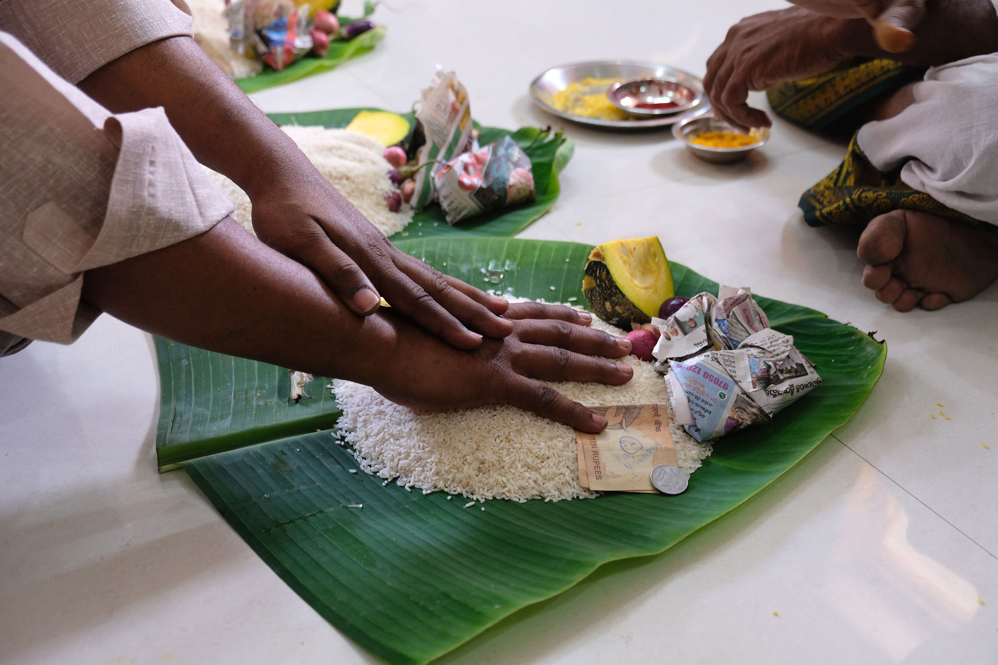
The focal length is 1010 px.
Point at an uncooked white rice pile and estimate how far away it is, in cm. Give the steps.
Position in the image: (489, 439)
Opposite edges: (345, 441), (708, 445)
Apparent span = √((708 - 345)² + (445 - 441)²) = 363 px
Physical span ≈ 24.7 cm
Depth = focal length · physical span / apparent span = 1010 · 24.7 / 363 = 68.7 cm
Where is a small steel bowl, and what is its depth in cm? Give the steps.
Position in the image: (712, 152)
Opposite edges: (673, 132), (760, 146)
Apparent span = √((760 - 673)² + (146 - 132)²) = 88 px
Physical span ≈ 9.5 cm
Depth = focal length · physical span / apparent span = 1010 · 9.5 / 88 = 109.0 cm
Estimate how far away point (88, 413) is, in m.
0.75
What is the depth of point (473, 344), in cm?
69.2
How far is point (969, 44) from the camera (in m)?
0.83
